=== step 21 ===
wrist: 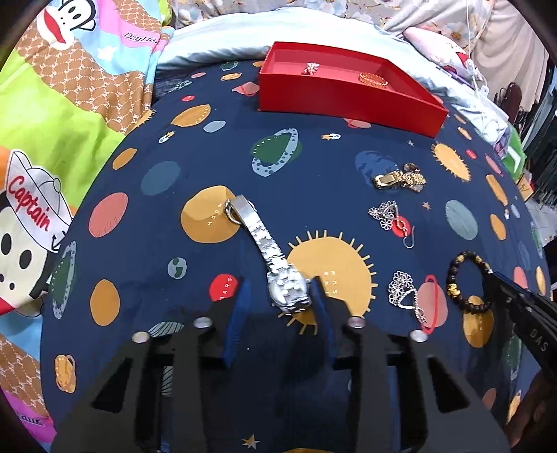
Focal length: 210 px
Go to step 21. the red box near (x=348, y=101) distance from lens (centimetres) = 20.1
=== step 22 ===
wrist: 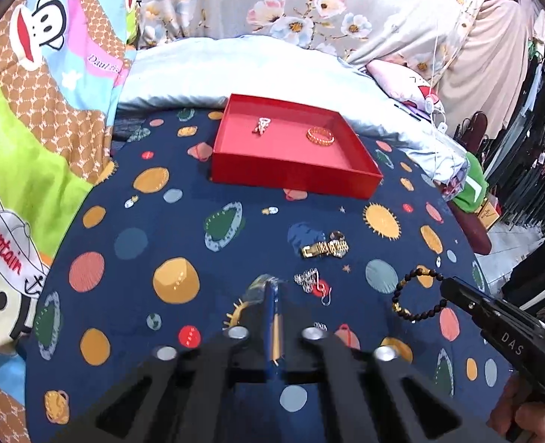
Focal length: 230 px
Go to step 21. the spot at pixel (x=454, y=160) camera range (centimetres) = 20.5
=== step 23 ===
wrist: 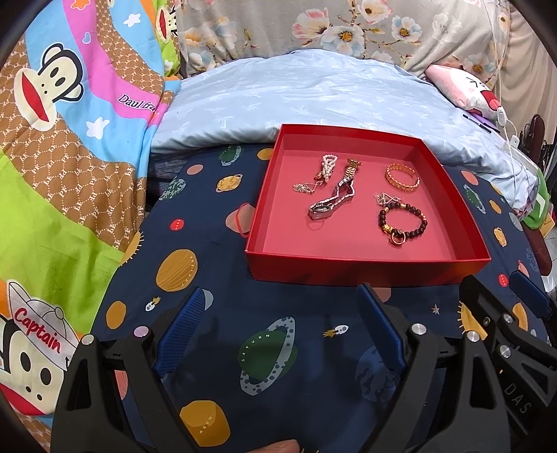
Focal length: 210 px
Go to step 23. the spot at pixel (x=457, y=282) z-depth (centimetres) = 16.8
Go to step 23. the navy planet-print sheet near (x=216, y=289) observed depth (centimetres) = 19.4
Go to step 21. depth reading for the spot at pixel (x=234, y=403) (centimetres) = 8.8
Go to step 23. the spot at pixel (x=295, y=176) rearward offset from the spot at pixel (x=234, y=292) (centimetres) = 10.5
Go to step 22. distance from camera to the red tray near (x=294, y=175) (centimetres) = 29.9
